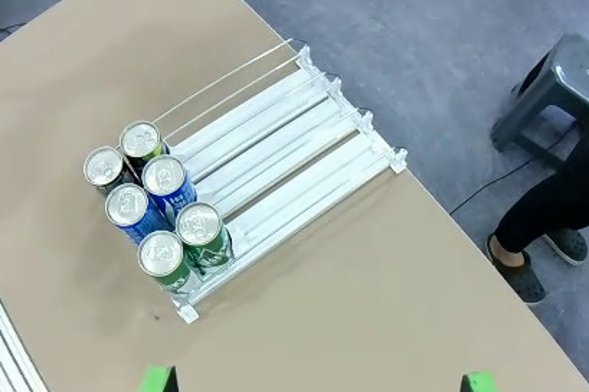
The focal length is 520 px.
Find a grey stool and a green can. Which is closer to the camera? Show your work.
Grey stool: at (575, 72), depth ≈ 138.1 cm
Green can: at (203, 232), depth ≈ 56.1 cm
Depths: 56.1 < 138.1
Closer to the camera: green can
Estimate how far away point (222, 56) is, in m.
0.798
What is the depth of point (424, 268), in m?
0.700
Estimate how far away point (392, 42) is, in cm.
187.2
